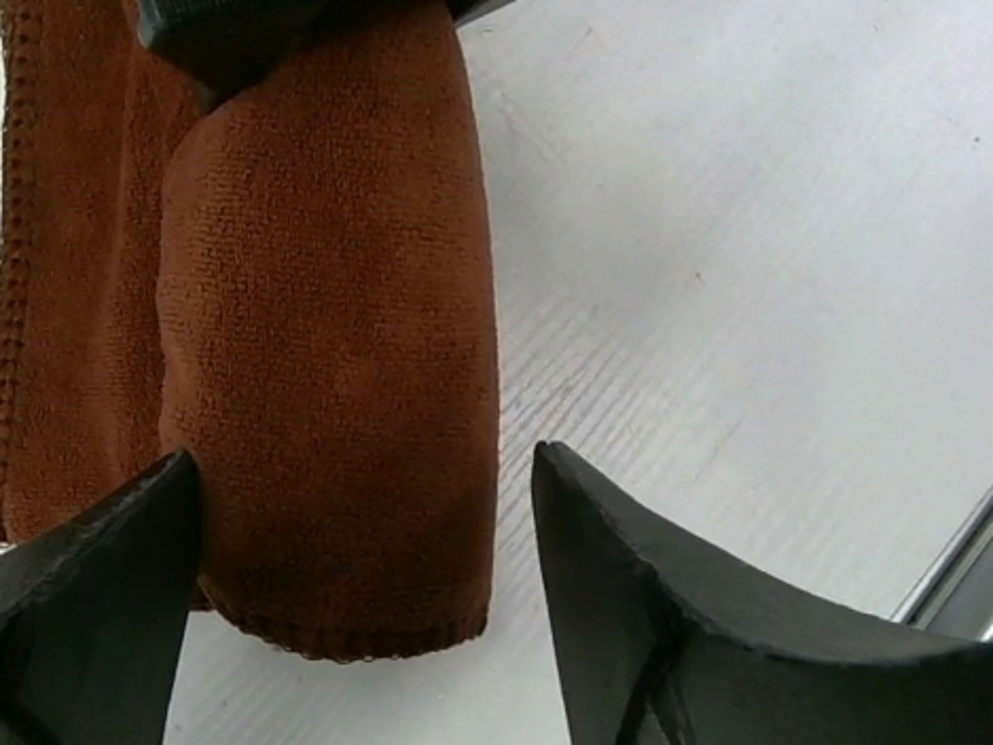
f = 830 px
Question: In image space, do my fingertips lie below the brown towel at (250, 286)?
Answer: Yes.

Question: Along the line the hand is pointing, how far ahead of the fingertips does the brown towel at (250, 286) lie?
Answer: Approx. 12 millimetres.

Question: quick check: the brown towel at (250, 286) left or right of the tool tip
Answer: Left.

